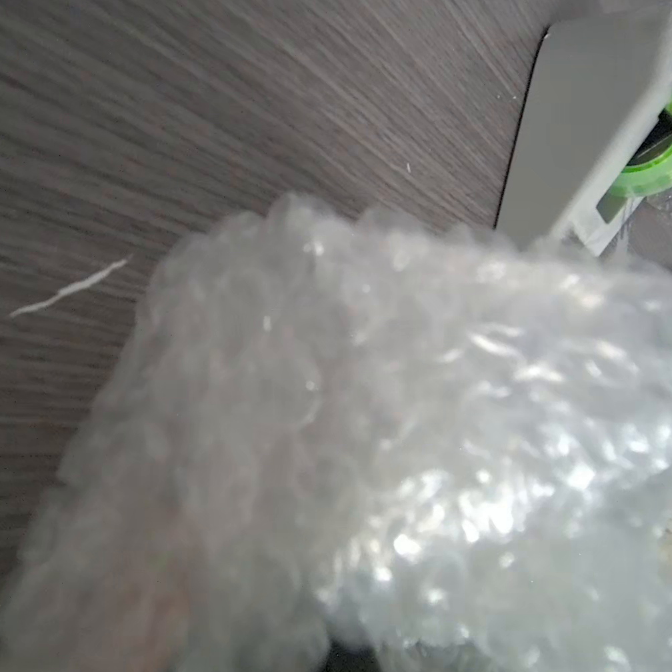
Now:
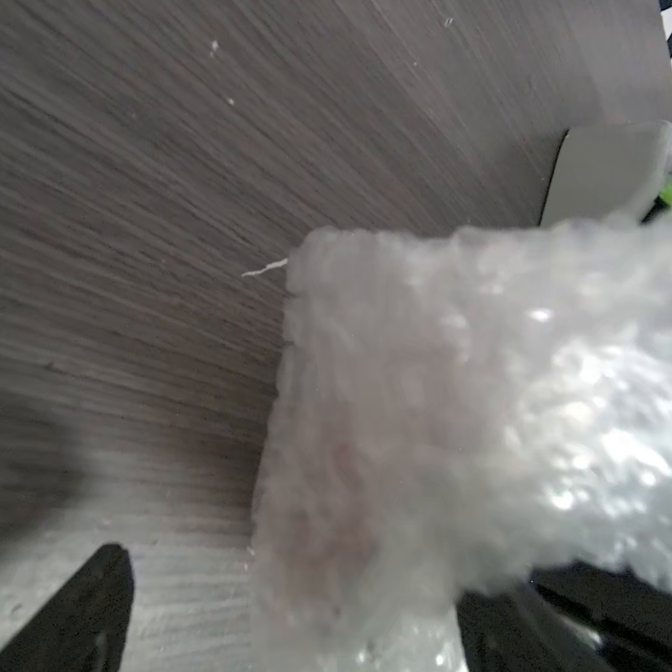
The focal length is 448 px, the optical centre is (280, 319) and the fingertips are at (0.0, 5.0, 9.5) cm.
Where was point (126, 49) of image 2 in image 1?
out of view
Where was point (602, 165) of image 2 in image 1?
[592, 71]
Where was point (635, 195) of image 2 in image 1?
[633, 110]
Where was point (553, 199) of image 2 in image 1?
[528, 126]
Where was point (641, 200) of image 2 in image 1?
[641, 116]
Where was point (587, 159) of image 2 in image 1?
[573, 65]
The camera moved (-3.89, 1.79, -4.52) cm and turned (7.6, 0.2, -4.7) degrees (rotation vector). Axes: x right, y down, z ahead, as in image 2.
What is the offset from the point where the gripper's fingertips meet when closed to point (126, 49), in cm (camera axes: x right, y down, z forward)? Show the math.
Same point in image 1: out of view, so can't triangulate
Estimated depth ≈ 9.8 cm
Right of the camera ≈ -3.4 cm
Down from the camera ≈ -5.6 cm
Offset = (right, down, depth) - fingertips = (-3.4, -5.6, 9.8) - (0.0, 5.0, 9.5) = (-3.4, -10.6, 0.3) cm
Between the fingers? no
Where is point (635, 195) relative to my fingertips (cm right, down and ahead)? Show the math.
Same point in image 1: (633, 110)
Lens distortion: small, but non-square pixels can throw off triangulation
Estimated depth ≈ 22.3 cm
Right of the camera ≈ 17.6 cm
Down from the camera ≈ -5.8 cm
Offset = (right, down, depth) - fingertips = (17.6, -5.8, 22.3) - (0.0, 5.0, 9.5) = (17.6, -10.8, 12.8) cm
Between the fingers? no
